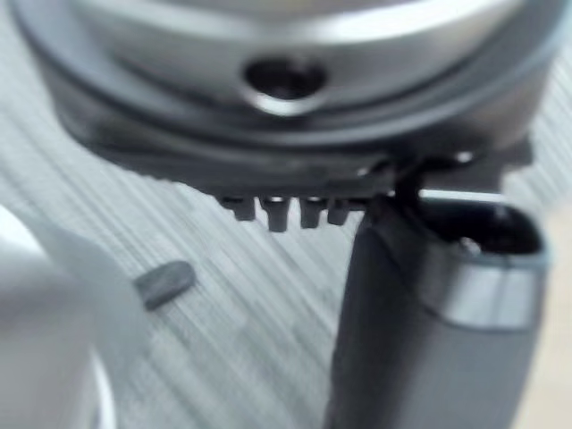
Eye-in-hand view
1. If you measured straight from point 182,381 to point 222,164 with a ruler, what would you get? [centimetres] Roughly is fine. Leave out the unit.
59
2. How much farther from the camera is point 182,381 than point 222,164? [centimetres] Roughly is fine. Leave out the unit.
46
3. distance from camera to point 35,127? [centimetres] Roughly is fine. Leave out the unit.
50
